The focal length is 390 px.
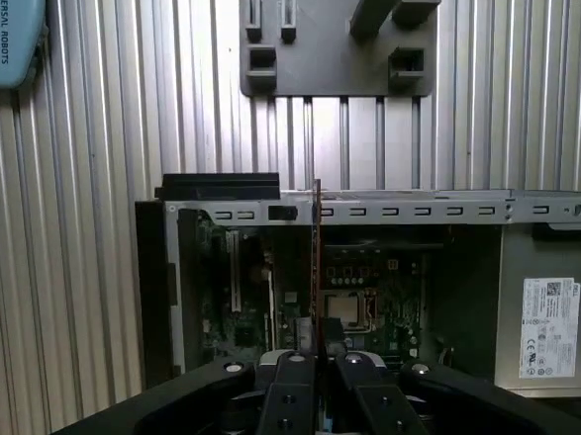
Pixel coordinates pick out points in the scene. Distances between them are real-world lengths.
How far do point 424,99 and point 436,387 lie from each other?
375mm

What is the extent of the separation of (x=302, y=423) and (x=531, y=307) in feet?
0.895

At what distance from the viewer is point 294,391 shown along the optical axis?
0.099 m

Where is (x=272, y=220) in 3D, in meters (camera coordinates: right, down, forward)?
(-0.012, 0.002, 0.266)

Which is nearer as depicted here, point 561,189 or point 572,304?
point 572,304

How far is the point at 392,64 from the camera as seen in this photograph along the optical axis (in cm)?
41.1

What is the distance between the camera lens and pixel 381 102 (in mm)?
427

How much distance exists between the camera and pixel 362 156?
0.432 m

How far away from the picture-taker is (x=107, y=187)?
42.7 centimetres

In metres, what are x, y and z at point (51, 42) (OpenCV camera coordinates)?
(-0.255, -0.188, 0.414)

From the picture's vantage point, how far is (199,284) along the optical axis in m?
0.422

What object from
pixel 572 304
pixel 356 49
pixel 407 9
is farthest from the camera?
pixel 356 49

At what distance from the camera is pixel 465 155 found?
17.05 inches

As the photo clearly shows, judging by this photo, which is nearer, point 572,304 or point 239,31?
point 572,304

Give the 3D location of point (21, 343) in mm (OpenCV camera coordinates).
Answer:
(-314, 147, 444)

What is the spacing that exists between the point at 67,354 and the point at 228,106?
34.0 centimetres

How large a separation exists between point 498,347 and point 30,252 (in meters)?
0.479

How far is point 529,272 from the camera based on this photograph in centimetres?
28.7

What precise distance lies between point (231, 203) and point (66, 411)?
1.250 ft

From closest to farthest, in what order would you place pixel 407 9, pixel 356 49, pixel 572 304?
pixel 572 304
pixel 407 9
pixel 356 49

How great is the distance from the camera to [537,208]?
26.8cm

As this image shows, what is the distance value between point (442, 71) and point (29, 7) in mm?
420
